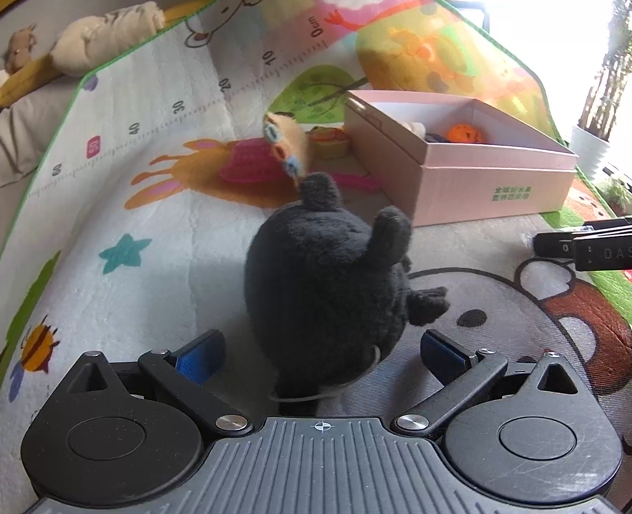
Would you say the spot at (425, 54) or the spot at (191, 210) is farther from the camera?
The spot at (425, 54).
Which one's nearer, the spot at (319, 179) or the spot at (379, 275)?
The spot at (379, 275).
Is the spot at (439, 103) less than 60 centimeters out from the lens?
Yes.
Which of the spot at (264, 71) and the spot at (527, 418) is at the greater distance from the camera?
The spot at (264, 71).
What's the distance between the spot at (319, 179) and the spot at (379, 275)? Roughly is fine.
5 centimeters.
